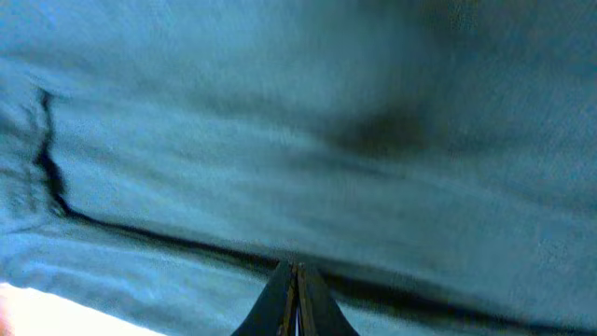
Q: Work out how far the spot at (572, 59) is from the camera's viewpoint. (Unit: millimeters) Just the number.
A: 91
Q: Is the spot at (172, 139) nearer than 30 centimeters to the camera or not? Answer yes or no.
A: yes
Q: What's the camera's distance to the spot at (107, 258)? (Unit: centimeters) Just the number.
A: 20.7
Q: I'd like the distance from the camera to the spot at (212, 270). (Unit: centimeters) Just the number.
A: 17.7
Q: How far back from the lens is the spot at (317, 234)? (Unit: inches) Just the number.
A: 5.9
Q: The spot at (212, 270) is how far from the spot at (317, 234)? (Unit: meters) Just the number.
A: 0.071
